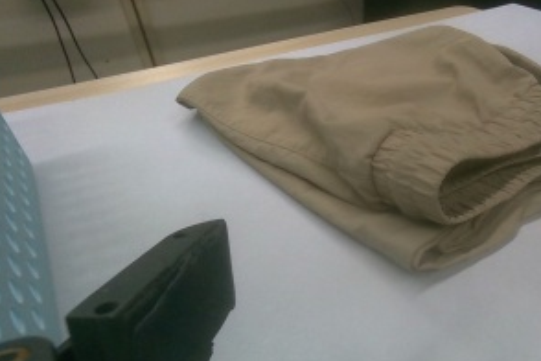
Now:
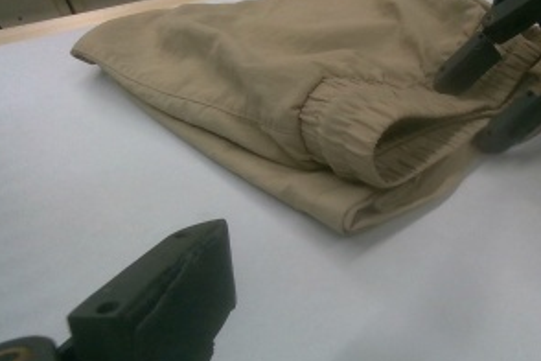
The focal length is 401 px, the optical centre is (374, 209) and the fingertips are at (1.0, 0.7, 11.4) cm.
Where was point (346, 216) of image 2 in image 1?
[415, 255]
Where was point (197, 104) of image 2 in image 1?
[285, 149]
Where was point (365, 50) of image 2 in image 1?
[425, 103]
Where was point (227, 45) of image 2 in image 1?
[311, 103]
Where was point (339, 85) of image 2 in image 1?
[405, 136]
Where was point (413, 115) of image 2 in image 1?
[471, 157]
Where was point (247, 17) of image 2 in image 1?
[320, 72]
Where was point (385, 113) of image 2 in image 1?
[447, 157]
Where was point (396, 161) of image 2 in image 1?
[457, 203]
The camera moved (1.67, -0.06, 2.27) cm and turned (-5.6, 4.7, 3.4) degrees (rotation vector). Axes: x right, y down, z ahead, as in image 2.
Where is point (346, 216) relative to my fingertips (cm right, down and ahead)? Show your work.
Match in image 1: (415, 255)
Lens distortion: small
Without the rotation = (415, 255) rotated by (5.6, -4.7, -3.4) degrees = (383, 214)
Shift in x = 383 - 346 = 37 px
Pixels from centre = 383 - 374 = 9 px
Depth = (focal length · move right - pixels from centre · move ahead) / shift = (401 · 1.67 - 9 · 2.27) / 37 = (669.67 - 20.43) / 37 = 649.24 / 37 = 17.5 cm
Right of the camera = (x - centre x) · depth / focal length = (346 - 374) · 17.5 / 401 = -1.2 cm
Down from the camera = (y - centre y) · depth / focal length = (216 - 209) · 17.5 / 401 = 0.3 cm
From the fingertips = (right, down, depth) - fingertips = (-1.2, 0.3, 17.5) - (1.0, 0.7, 11.4) = (-2.2, -0.4, 6.1) cm
Is that point where the fingertips would close? no
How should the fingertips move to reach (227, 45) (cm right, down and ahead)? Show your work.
Match in image 1: (311, 103)
Lens distortion: small
Without the rotation = (311, 103) rotated by (5.6, -4.7, -3.4) degrees = (266, 63)
Shift in x = 266 - 227 = 39 px
Pixels from centre = 266 - 374 = -108 px
Depth = (focal length · move right - pixels from centre · move ahead) / shift = (401 · 1.67 - (-108) · 2.27) / 39 = (669.67 - (-245.16)) / 39 = 914.83 / 39 = 23.5 cm
Right of the camera = (x - centre x) · depth / focal length = (227 - 374) · 23.5 / 401 = -8.6 cm
Down from the camera = (y - centre y) · depth / focal length = (45 - 209) · 23.5 / 401 = -9.6 cm
From the fingertips = (right, down, depth) - fingertips = (-8.6, -9.6, 23.5) - (1.0, 0.7, 11.4) = (-9.6, -10.3, 12.1) cm
Is that point where the fingertips would close? no
